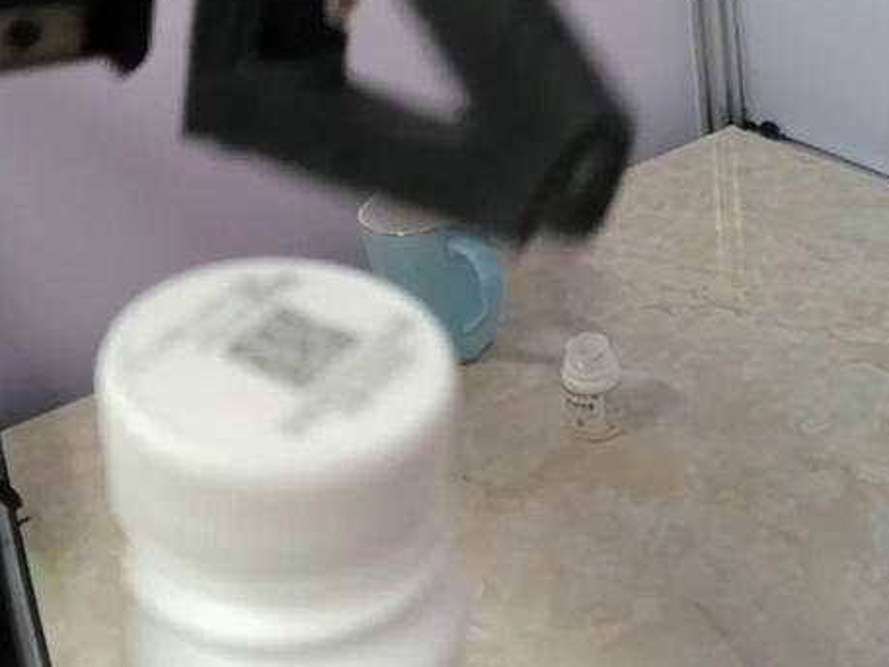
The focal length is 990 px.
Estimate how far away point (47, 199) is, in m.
0.730
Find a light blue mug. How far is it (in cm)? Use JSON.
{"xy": [424, 254], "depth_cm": 61.0}
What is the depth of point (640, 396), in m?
0.586
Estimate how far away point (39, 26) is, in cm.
14.7
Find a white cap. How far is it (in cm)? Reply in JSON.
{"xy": [589, 371], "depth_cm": 54.7}
